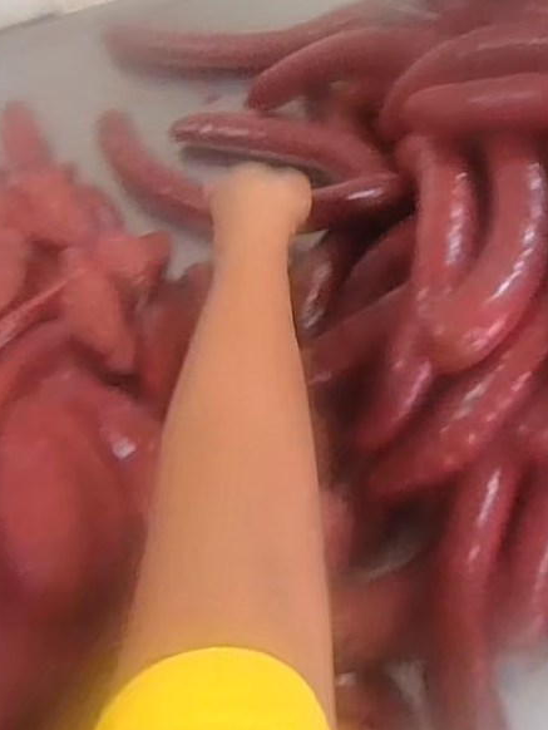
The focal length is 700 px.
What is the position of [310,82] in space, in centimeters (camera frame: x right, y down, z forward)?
(3.4, -26.6, 62.5)

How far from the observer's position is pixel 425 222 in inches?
16.83

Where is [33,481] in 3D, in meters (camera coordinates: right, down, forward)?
(-0.116, 0.053, 0.380)

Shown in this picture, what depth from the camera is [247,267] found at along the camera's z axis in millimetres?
372

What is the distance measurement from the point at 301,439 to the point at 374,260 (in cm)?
20.6

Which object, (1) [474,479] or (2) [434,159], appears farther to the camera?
(2) [434,159]

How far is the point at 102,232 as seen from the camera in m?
0.613

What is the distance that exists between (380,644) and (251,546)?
0.196 metres

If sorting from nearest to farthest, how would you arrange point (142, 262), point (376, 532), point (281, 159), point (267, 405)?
point (267, 405), point (376, 532), point (142, 262), point (281, 159)

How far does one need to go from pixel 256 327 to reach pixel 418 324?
0.100 meters

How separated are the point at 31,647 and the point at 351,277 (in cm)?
28.3

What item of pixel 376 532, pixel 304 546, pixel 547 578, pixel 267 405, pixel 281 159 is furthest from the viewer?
pixel 281 159

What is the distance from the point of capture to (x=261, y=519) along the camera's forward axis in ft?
0.904

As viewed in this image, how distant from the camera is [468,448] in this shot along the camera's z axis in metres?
0.393

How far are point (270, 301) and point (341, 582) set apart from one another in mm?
177

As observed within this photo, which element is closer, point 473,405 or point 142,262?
point 473,405

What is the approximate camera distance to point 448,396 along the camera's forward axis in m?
0.395

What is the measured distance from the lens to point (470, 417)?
0.392 meters

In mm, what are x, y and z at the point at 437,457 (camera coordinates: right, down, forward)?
(93, 49, 399)

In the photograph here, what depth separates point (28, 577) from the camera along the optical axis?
36.8cm

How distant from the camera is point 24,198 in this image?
604mm

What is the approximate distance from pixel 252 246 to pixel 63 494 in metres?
0.156

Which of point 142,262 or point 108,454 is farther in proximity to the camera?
point 142,262
